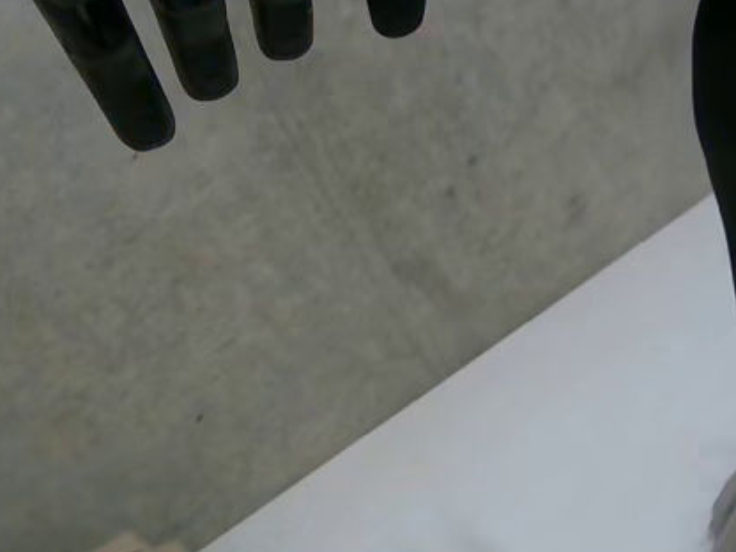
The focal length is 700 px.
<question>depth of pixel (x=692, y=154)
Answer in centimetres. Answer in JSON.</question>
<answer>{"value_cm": 74.1}</answer>
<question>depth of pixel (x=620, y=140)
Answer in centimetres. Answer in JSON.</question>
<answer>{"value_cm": 71.8}</answer>
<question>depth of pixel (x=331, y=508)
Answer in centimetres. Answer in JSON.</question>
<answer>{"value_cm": 54.2}</answer>
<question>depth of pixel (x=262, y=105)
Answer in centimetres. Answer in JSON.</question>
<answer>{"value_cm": 62.8}</answer>
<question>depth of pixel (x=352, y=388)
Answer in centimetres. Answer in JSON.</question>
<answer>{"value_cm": 65.3}</answer>
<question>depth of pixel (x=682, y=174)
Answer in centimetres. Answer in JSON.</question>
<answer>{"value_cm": 73.7}</answer>
